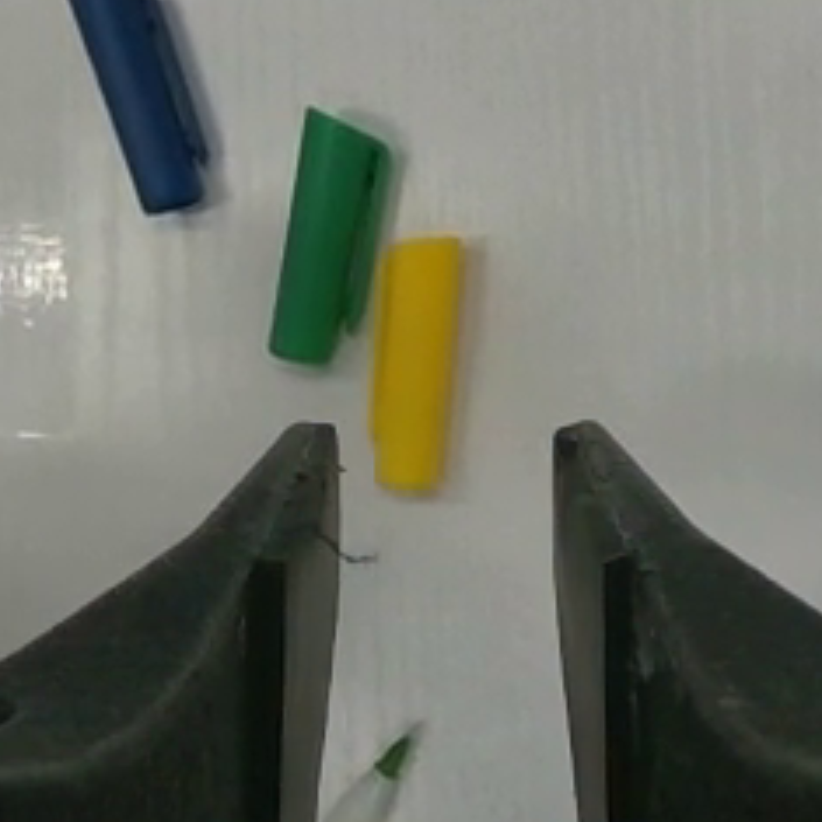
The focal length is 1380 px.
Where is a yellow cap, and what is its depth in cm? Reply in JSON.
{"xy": [417, 320], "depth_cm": 22.2}
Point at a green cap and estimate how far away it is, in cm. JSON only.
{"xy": [341, 162], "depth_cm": 22.4}
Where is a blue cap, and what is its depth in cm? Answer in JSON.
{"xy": [124, 22], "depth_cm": 23.4}
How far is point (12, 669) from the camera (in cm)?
8.4
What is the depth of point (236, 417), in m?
0.241
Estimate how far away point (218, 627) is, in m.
0.089
